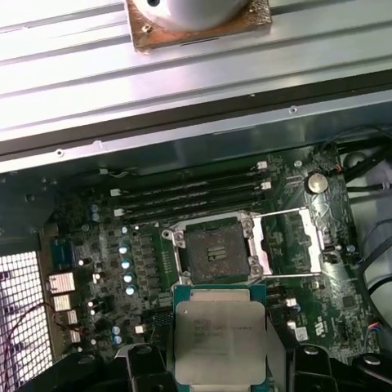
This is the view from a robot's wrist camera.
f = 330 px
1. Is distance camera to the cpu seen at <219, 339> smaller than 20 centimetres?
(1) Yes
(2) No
1
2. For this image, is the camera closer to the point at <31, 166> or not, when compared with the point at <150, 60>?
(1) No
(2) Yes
2
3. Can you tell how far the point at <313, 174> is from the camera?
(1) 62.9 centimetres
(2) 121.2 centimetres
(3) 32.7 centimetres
3
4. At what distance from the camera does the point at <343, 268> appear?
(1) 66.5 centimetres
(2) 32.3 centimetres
2
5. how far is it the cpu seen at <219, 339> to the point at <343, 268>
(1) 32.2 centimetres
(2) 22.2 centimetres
2
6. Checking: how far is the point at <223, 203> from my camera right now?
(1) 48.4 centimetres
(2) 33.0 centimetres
2
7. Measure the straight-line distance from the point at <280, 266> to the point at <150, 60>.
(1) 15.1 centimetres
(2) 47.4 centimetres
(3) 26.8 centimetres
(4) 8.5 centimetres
3
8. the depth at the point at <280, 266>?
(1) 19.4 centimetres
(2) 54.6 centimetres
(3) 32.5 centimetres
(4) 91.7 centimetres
3
